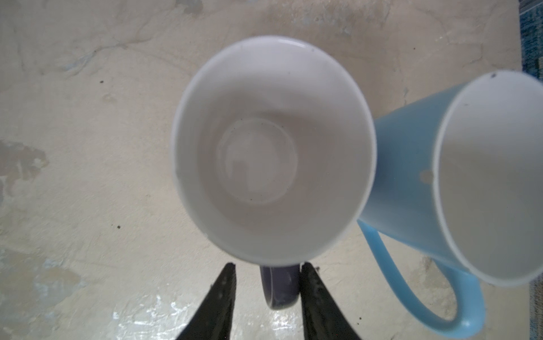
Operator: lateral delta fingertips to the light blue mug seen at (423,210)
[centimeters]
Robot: It comes to 6.3 centimeters right.
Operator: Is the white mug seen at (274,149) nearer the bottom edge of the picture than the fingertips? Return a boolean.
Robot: False.
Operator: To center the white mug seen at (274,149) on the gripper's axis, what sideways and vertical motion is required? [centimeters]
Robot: The gripper should go 0.7 centimeters right and 2.6 centimeters up.
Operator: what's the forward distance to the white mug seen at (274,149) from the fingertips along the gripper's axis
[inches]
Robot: 3.7 inches from the fingertips.
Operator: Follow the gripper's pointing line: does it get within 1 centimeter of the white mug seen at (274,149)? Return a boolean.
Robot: false
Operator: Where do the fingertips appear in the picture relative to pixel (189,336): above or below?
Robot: In the picture, the fingertips are above pixel (189,336).
